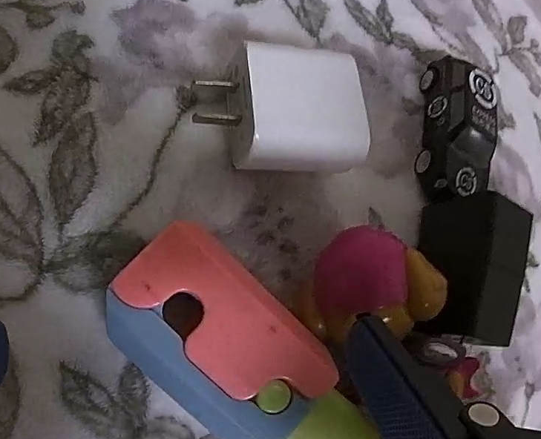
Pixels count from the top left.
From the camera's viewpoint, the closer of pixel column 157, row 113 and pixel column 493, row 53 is pixel column 157, row 113.
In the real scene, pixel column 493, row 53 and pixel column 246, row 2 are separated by 15.5 cm, point to point.
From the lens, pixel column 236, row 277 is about 12.8 cm away.
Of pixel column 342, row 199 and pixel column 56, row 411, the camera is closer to pixel column 56, row 411.
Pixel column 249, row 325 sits 12.6 cm from the camera.
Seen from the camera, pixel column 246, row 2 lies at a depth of 17.7 cm.
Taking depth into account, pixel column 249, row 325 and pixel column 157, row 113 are 7.9 cm apart.
